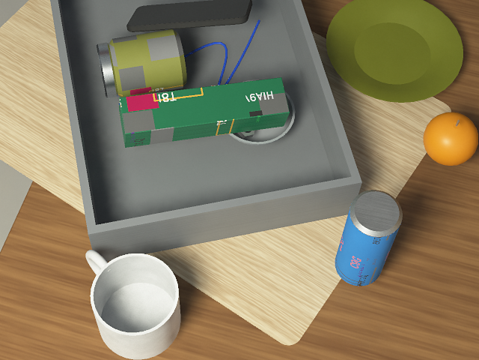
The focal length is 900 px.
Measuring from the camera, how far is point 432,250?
102.8 centimetres

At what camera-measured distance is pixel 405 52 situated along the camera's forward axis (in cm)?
115.9

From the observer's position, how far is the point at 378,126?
110.8 centimetres

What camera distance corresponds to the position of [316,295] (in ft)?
3.269

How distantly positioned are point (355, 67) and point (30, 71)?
410 mm

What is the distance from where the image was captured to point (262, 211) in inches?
38.95

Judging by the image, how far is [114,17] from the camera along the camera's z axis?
1.176 m

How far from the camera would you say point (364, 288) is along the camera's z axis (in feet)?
3.289

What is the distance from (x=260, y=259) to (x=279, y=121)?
166 millimetres

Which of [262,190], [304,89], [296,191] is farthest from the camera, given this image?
[304,89]

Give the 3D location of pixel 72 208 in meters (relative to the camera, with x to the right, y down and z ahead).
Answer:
(-0.194, 0.032, 1.041)

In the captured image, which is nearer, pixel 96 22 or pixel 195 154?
pixel 195 154

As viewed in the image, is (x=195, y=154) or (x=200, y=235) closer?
(x=200, y=235)

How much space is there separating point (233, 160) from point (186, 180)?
6.2 centimetres

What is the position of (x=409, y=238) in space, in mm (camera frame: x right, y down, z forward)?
(196, 68, 1034)

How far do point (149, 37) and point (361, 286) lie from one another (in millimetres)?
382

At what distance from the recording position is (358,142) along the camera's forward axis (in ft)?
3.595
